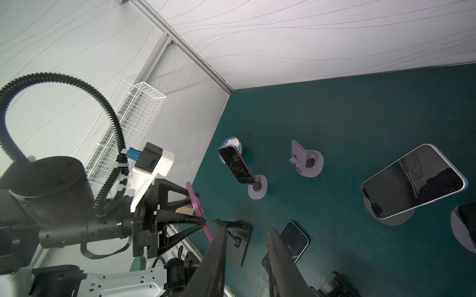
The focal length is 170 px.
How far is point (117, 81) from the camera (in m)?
0.600
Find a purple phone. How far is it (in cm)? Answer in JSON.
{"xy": [228, 153], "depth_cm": 49.9}
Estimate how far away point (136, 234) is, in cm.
23.8
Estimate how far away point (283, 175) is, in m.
0.559
